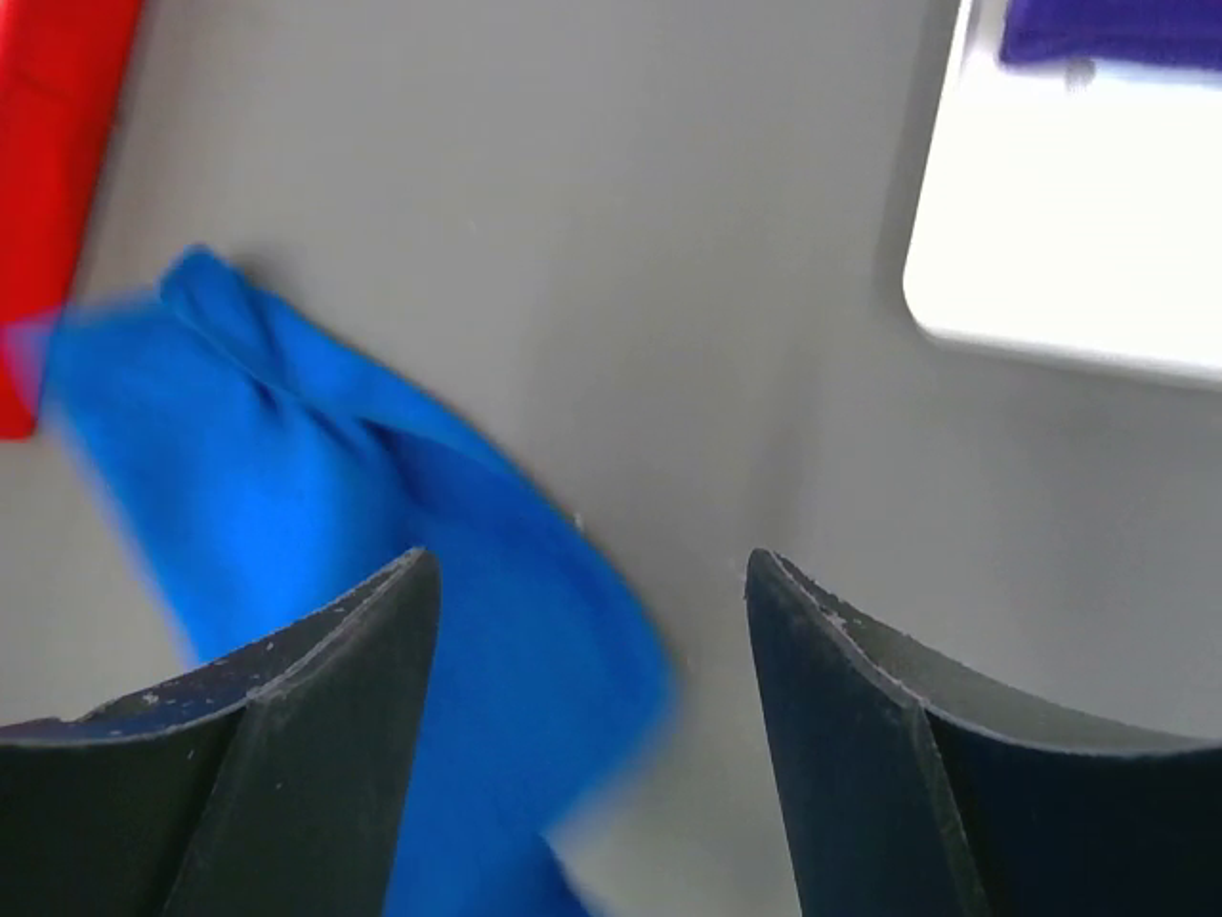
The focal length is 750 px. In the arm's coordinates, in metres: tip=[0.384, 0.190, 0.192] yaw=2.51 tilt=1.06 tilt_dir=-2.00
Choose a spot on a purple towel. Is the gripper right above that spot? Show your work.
Purple towel: at (1165, 33)
Spot straight below the gripper: (736, 574)
Error right in the picture ≈ 0.146 m
Error up in the picture ≈ 0.164 m
Picture right, in the arm's axes = (cos(yaw), sin(yaw)) = (cos(2.51), sin(2.51)) = (-0.807, 0.590)
Picture up, in the arm's axes = (-sin(yaw), cos(yaw)) = (-0.590, -0.807)
Move = error right · picture right + error up · picture up = 0.146 · (-0.807, 0.590) + 0.164 · (-0.590, -0.807) = (-0.215, -0.046) m
New position = tip + move = (0.384, 0.190) + (-0.215, -0.046) = (0.169, 0.144) m
Length of the move = √((-0.215)² + (-0.046)²) = 0.220 m
Lined up (within 0.02 m)? 0.220 ≥ 0.02, so no
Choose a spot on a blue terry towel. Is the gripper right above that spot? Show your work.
Blue terry towel: at (270, 467)
Spot straight below the gripper: (736, 574)
Error right in the picture ≈ -0.232 m
Error up in the picture ≈ 0.051 m
Picture right, in the arm's axes = (cos(yaw), sin(yaw)) = (cos(2.51), sin(2.51)) = (-0.807, 0.590)
Picture up, in the arm's axes = (-sin(yaw), cos(yaw)) = (-0.590, -0.807)
Move = error right · picture right + error up · picture up = -0.232 · (-0.807, 0.590) + 0.051 · (-0.590, -0.807) = (0.157, -0.178) m
New position = tip + move = (0.384, 0.190) + (0.157, -0.178) = (0.541, 0.012) m
Length of the move = √(0.157² + (-0.178)²) = 0.237 m
Lined up (within 0.02 m)? 0.237 ≥ 0.02, so no
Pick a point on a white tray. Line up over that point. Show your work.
White tray: at (1066, 234)
Spot straight below the gripper: (736, 574)
Error right in the picture ≈ 0.124 m
Error up in the picture ≈ 0.118 m
Picture right, in the arm's axes = (cos(yaw), sin(yaw)) = (cos(2.51), sin(2.51)) = (-0.807, 0.590)
Picture up, in the arm's axes = (-sin(yaw), cos(yaw)) = (-0.590, -0.807)
Move = error right · picture right + error up · picture up = 0.124 · (-0.807, 0.590) + 0.118 · (-0.590, -0.807) = (-0.170, -0.022) m
New position = tip + move = (0.384, 0.190) + (-0.170, -0.022) = (0.214, 0.168) m
Length of the move = √((-0.170)² + (-0.022)²) = 0.171 m
Lined up before moving (within 0.02 m)? 0.171 ≥ 0.02, so no
